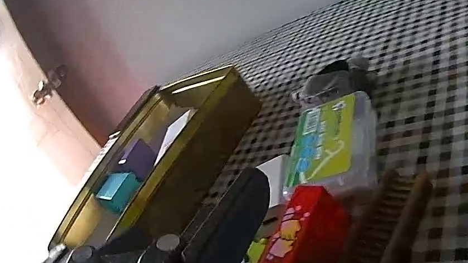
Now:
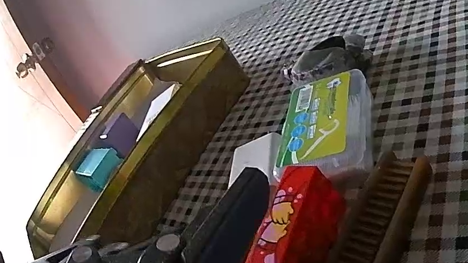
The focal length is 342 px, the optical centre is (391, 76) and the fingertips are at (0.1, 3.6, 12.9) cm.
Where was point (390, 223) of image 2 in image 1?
[391, 237]
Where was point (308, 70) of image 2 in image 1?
[314, 94]
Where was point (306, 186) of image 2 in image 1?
[313, 204]
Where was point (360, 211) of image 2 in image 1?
[363, 226]
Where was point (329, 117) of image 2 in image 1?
[334, 138]
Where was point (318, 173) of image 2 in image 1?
[324, 192]
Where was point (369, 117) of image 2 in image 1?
[374, 136]
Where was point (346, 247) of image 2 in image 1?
[351, 260]
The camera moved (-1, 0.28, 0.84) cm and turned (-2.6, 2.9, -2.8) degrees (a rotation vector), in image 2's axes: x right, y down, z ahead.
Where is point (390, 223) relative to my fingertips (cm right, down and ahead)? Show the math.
Same point in image 1: (391, 237)
Lens distortion: large, but it has little effect on this depth
With the camera's turn undone = (391, 237) rotated by (2.6, -2.9, 2.8) degrees = (366, 218)
Parallax in x = 366 − 390 = -24 px
Pixels from centre = 366 − 391 = -25 px
Depth = (focal length × move right − pixels from centre × move ahead) / parallax = (342 × (-1) − (-25) × 0.84) / (-24) = (-342 − (-21)) / (-24) = -321 / (-24) = 13.4 cm
Right of the camera ≈ -0.1 cm
Down from the camera ≈ 6.2 cm
Offset = (right, down, depth) − fingertips = (-0.1, 6.2, 13.4) − (0.1, 3.6, 12.9) = (-0.2, 2.6, 0.5) cm
Is that point where the fingertips would close? no
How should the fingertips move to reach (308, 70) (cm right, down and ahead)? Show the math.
Same point in image 1: (314, 94)
Lens distortion: too large to triangulate
Estimated depth ≈ 22.6 cm
Right of the camera ≈ -5.7 cm
Down from the camera ≈ -0.4 cm
Offset = (right, down, depth) − fingertips = (-5.7, -0.4, 22.6) − (0.1, 3.6, 12.9) = (-5.8, -4.0, 9.7) cm
Is that point where the fingertips would close? no
